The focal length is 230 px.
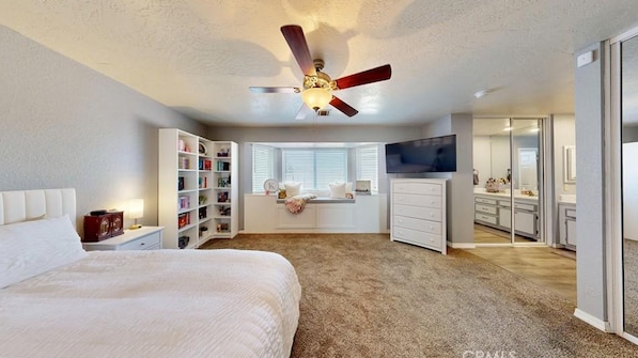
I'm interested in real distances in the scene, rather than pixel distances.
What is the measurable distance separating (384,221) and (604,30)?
12.5 ft

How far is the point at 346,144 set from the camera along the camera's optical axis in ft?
16.8

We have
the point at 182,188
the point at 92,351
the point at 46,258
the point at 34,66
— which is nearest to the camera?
the point at 92,351

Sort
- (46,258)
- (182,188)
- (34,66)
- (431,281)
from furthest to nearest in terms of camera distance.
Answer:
1. (182,188)
2. (431,281)
3. (34,66)
4. (46,258)

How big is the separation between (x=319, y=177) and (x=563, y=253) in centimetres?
435

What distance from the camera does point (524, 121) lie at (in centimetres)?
411

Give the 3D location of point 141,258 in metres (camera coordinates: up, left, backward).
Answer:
(-0.59, 1.32, -1.66)

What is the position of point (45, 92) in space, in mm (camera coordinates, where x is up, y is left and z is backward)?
(709, 2240, -1772)

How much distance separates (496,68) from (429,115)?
1.82 metres

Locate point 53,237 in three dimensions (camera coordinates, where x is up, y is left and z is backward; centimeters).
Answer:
(-40, 182, -151)

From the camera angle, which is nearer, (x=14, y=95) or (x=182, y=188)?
(x=14, y=95)

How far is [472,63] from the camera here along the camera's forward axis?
2.13 meters

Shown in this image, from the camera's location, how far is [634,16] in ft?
5.10

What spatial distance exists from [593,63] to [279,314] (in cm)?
295

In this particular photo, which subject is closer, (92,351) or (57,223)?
(92,351)

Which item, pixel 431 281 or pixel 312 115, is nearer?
pixel 431 281

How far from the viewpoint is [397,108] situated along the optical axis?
3.56m

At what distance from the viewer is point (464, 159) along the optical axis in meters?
3.93

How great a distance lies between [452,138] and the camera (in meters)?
3.76

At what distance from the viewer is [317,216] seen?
15.8 feet

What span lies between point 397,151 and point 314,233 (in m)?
2.36

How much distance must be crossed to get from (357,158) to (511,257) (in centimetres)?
318

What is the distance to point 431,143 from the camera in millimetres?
4032
